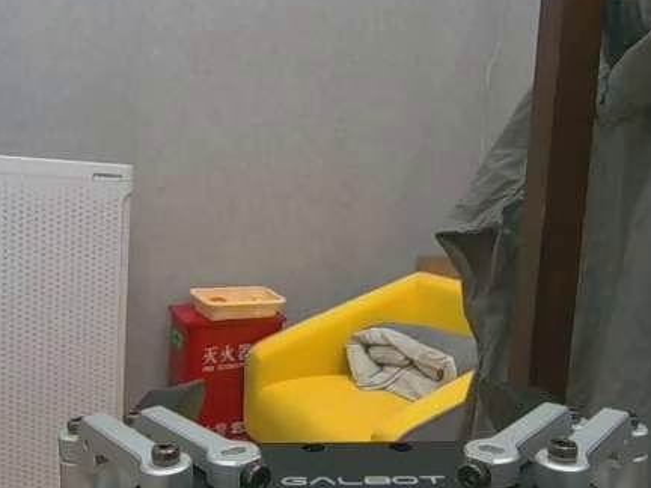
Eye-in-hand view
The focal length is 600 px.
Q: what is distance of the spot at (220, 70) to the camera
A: 1.8 m.
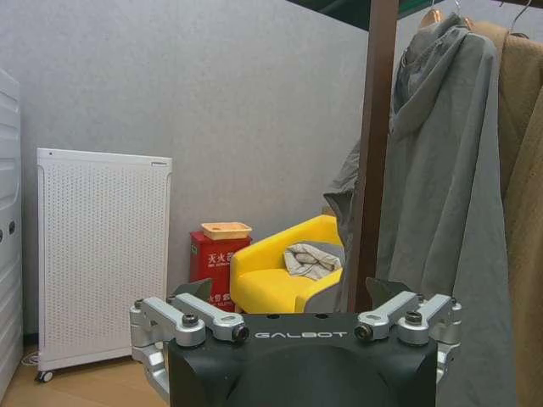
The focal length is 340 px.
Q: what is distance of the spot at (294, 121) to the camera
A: 2.1 m.
